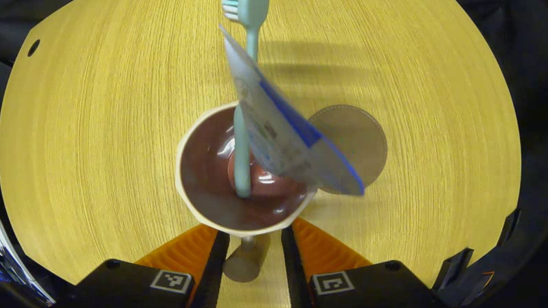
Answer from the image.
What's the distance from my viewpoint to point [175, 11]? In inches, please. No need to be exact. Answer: 7 in
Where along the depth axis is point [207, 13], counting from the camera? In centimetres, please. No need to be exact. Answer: 19 cm
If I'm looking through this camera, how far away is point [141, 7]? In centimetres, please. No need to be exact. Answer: 18 cm
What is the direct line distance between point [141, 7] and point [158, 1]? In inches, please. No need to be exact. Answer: 1 in
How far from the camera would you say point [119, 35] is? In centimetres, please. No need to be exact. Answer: 18 cm
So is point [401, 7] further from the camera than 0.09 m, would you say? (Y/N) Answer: Y
